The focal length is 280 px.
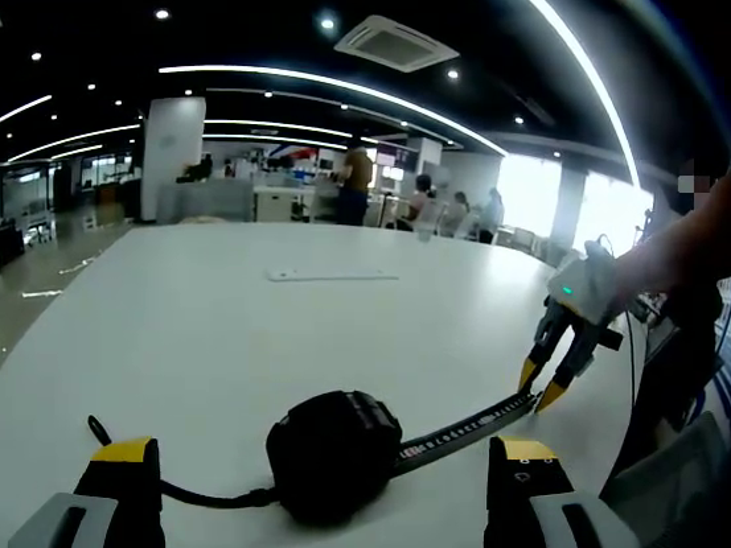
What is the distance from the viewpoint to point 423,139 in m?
6.100

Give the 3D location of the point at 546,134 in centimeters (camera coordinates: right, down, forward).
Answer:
(336.4, -264.9, 389.6)

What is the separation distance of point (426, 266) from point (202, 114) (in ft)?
17.716

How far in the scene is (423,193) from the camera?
322.2 centimetres

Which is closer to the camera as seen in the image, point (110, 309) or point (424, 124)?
point (110, 309)

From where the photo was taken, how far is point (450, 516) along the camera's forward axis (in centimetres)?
14.7

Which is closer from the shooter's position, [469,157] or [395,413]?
[395,413]

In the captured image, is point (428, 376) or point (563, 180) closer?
point (428, 376)

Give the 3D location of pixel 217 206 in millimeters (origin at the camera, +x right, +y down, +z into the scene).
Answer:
(-632, -309, 1077)

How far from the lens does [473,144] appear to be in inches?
219.25

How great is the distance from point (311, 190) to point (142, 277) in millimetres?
3102

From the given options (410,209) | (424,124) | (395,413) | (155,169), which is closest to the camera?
(395,413)

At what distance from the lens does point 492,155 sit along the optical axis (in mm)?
5378

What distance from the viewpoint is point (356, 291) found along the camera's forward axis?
1.741ft

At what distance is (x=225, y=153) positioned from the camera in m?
5.027

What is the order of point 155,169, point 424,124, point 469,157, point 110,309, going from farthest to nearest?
point 469,157 → point 424,124 → point 155,169 → point 110,309

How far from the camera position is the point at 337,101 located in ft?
14.977

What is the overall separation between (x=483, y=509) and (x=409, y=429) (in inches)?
4.25

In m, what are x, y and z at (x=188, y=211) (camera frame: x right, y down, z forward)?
(-0.746, -0.288, 1.013)

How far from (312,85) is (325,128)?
1682 mm

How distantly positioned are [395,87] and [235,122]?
3302 mm

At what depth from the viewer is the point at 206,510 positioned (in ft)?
0.379

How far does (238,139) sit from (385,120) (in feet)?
10.500
